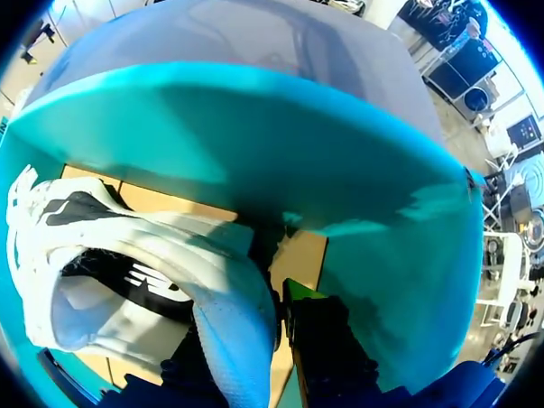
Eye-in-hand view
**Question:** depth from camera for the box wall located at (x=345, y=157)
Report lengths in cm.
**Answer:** 4.7

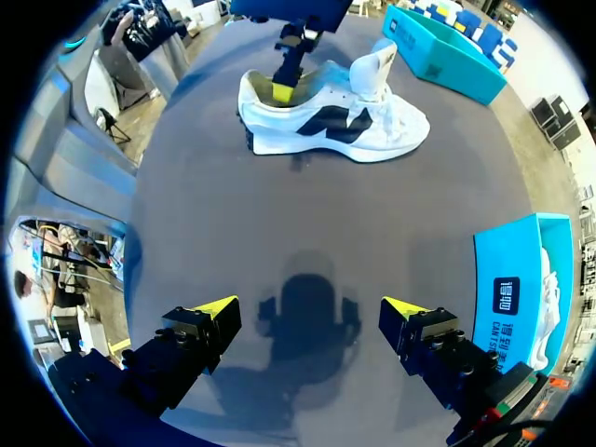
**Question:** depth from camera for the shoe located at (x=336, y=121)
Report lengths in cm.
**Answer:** 21.4

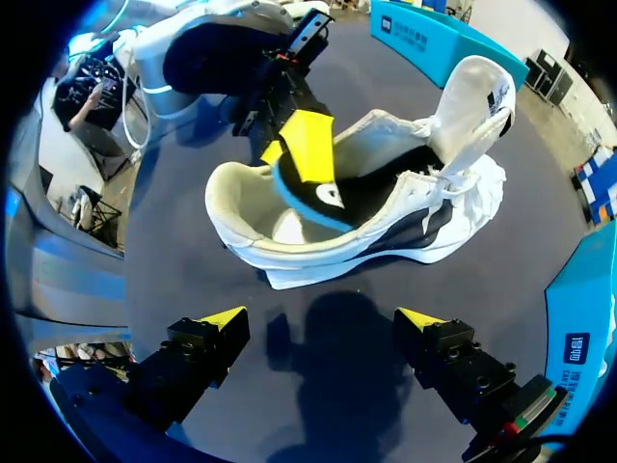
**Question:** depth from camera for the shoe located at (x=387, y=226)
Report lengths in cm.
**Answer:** 10.9

